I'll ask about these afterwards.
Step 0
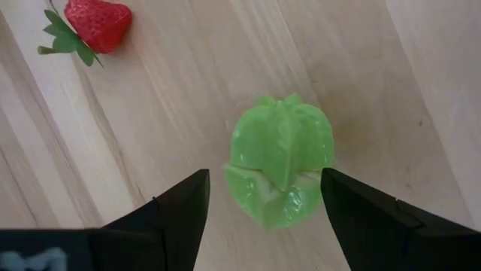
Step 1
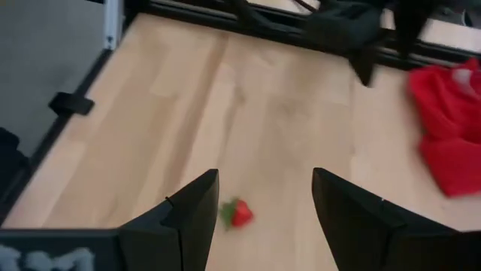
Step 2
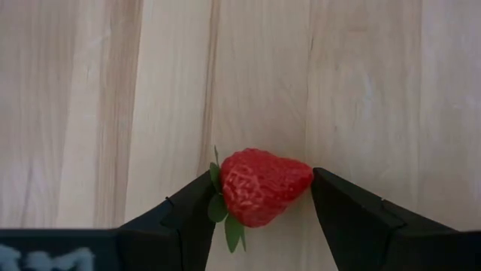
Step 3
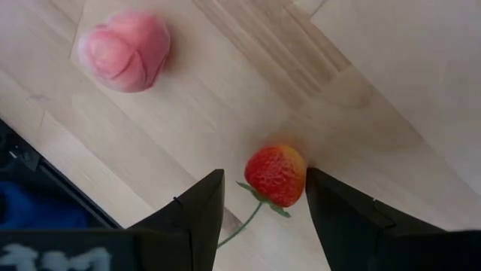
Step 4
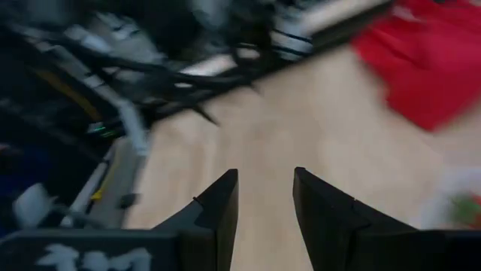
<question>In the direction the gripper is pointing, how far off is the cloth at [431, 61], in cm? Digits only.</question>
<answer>22.4</answer>
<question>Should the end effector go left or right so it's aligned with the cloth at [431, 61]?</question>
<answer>right</answer>
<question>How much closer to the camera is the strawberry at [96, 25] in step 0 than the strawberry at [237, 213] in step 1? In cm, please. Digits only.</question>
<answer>14.6</answer>
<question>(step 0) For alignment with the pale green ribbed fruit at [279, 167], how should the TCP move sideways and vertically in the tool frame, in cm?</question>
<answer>right 0.6 and up 0.7</answer>
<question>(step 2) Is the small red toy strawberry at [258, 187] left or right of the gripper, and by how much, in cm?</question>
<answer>left 0.4</answer>
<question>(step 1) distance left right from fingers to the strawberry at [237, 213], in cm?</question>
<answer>left 1.6</answer>
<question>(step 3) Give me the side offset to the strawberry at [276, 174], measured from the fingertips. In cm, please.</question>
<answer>right 0.3</answer>
